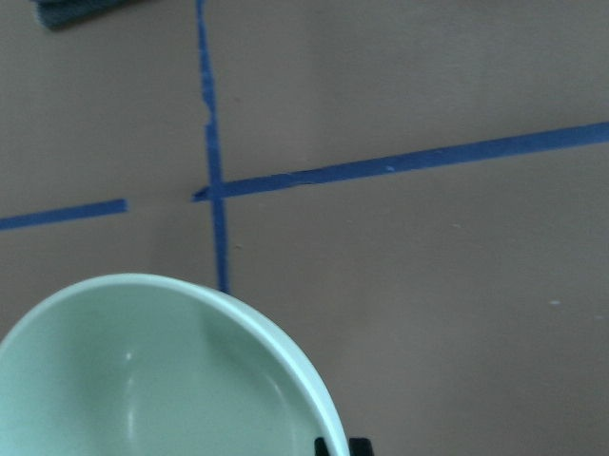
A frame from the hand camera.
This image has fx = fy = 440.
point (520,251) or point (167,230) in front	Point (520,251).
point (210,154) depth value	307 mm.
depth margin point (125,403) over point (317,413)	32 mm.
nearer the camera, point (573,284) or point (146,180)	Point (573,284).
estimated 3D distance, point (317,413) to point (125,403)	93 mm.
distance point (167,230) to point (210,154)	63 mm.
